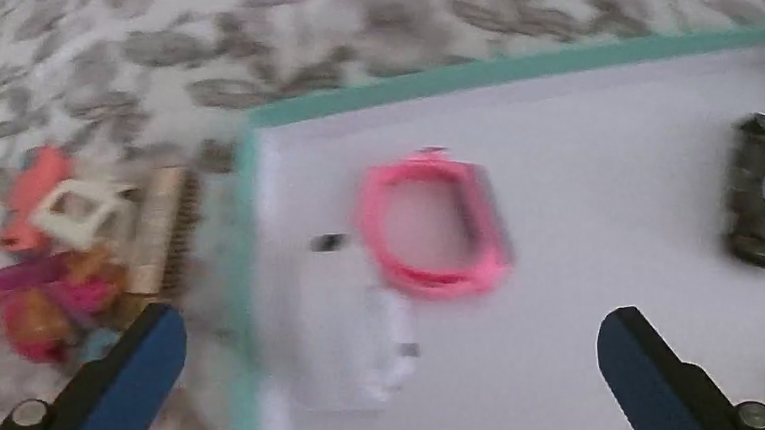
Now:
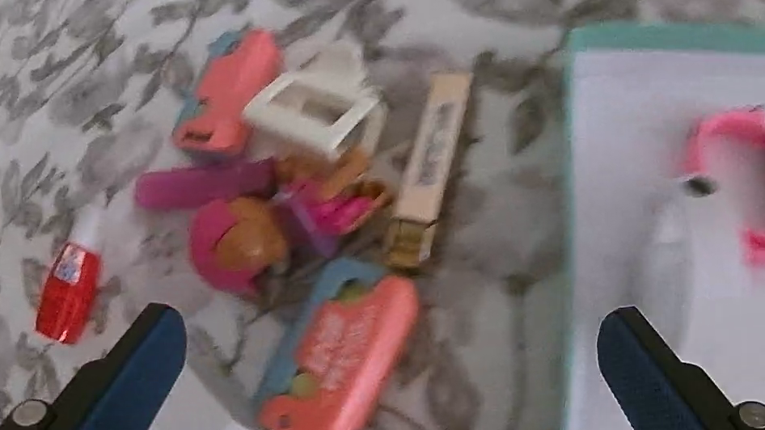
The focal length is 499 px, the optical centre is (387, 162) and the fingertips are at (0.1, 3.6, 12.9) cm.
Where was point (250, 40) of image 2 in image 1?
[43, 155]
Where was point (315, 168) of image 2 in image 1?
[75, 260]
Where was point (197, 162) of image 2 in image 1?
[18, 261]
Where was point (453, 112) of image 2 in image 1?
[162, 202]
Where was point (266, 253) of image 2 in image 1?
[50, 330]
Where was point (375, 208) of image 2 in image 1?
[120, 287]
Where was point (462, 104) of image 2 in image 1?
[174, 193]
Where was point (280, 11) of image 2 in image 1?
[71, 123]
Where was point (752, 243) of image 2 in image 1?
[418, 282]
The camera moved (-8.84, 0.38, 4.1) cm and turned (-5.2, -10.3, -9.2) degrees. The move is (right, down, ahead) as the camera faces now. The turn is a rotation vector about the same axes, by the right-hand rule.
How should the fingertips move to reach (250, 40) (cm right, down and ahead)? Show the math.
Match in image 1: (43, 155)
Lens distortion: too large to triangulate
Depth: about 24.0 cm
Right of the camera: about -6.9 cm
Down from the camera: about -6.2 cm
Offset = (right, down, depth) - fingertips = (-6.9, -6.2, 24.0) - (0.1, 3.6, 12.9) = (-7.0, -9.8, 11.1) cm
Between the fingers? no
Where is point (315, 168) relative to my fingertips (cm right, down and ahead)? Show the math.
Match in image 1: (75, 260)
Lens distortion: too large to triangulate
Depth: about 19.5 cm
Right of the camera = (x - centre x) * depth / focal length = (315 - 387) * 19.5 / 499 = -2.8 cm
Down from the camera = (y - centre y) * depth / focal length = (168 - 162) * 19.5 / 499 = 0.2 cm
Offset = (right, down, depth) - fingertips = (-2.8, 0.2, 19.5) - (0.1, 3.6, 12.9) = (-2.9, -3.4, 6.6) cm
Between the fingers? no
